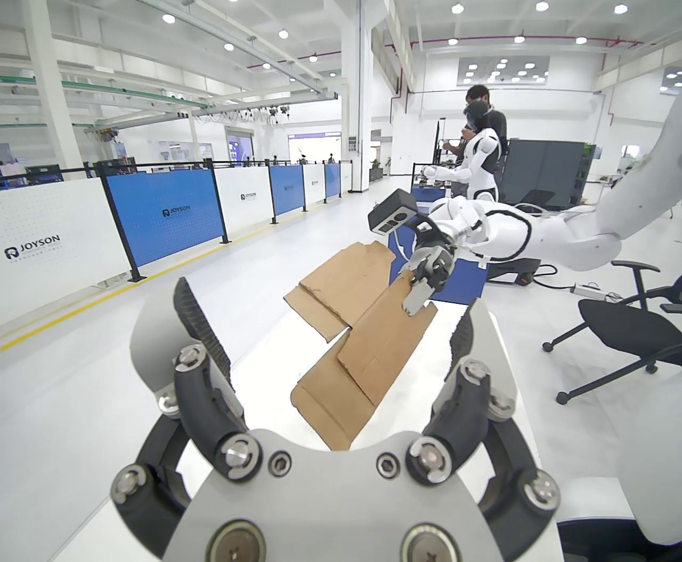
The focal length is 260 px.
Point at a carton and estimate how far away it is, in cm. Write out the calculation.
Location: (349, 291)
Edges: (287, 301), (398, 374)
Apparent span = sqrt((398 - 287)^2 + (374 - 301)^2) = 133 px
Actual span ≈ 14.9 cm
Depth = focal length * actual span / apparent span = 260 * 14.9 / 133 = 29.1 cm
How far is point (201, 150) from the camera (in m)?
5.917
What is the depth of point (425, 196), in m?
2.910
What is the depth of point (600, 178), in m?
5.126
